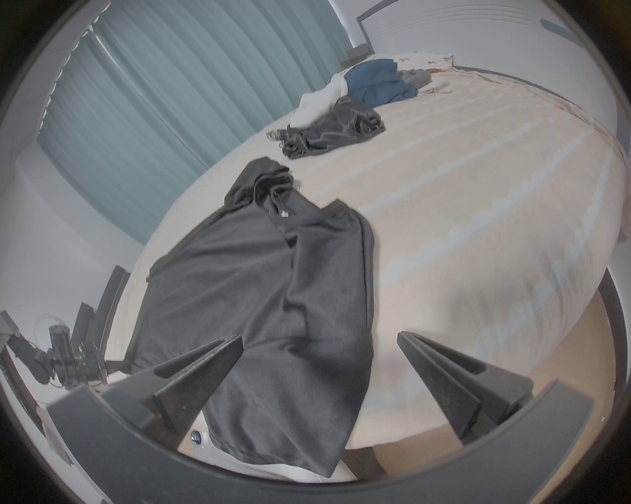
Which is at less depth: pixel [231, 181] or pixel [257, 166]?
Answer:
pixel [257, 166]
From this vantage point, how far off is pixel [212, 158]? (in centimetres) Just the number.
Answer:
135.8
Less than 300 cm between the lens and pixel [246, 110]?
Answer:
Yes
Give the 3D distance separating pixel [246, 110] and pixel [400, 140]. (in centimetres) Just the number.
Answer:
154.3
please estimate depth for pixel [415, 124]
(in centimetres) Just the number.
Answer:
22.8
How far does pixel [364, 283] lie from the point of view of this shot? (in centimetres) Just the number.
Answer:
12.4
What's the camera depth reading for pixel [400, 140]? (in centimetres) Just the number.
Answer:
21.7
